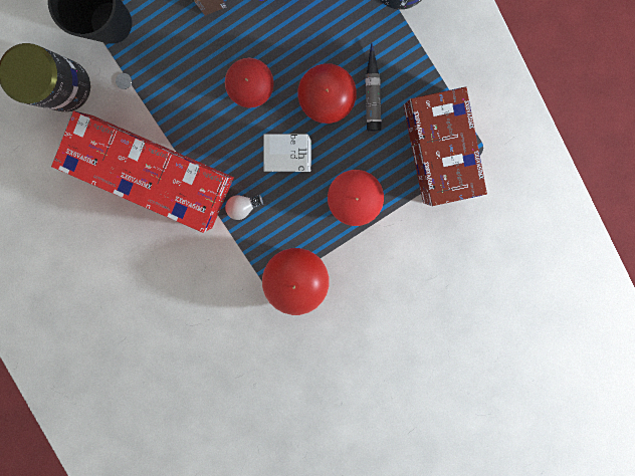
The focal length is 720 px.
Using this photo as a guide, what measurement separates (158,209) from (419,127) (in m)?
0.322

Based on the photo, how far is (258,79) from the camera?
85.4cm

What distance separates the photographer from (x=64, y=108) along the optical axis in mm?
879

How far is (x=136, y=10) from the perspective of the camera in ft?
2.951

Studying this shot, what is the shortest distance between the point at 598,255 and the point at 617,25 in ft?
3.619

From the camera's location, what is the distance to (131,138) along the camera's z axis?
2.766ft

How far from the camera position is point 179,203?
2.787 ft

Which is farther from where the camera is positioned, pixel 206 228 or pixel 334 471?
pixel 334 471

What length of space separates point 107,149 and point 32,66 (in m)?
0.120

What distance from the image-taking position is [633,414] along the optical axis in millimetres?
942

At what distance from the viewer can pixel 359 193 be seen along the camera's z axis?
2.802ft

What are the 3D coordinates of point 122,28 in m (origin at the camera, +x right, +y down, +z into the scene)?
(-0.233, -0.250, 0.856)

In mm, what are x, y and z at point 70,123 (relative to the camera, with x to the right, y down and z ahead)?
(-290, -135, 842)

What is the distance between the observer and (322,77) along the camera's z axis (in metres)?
0.843

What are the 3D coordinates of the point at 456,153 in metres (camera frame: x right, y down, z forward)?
(0.161, -0.098, 0.831)

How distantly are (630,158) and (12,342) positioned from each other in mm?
1526

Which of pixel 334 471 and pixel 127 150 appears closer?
pixel 127 150

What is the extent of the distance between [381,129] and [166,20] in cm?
30.2

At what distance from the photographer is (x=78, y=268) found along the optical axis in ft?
3.055

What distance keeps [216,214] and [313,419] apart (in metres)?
0.299
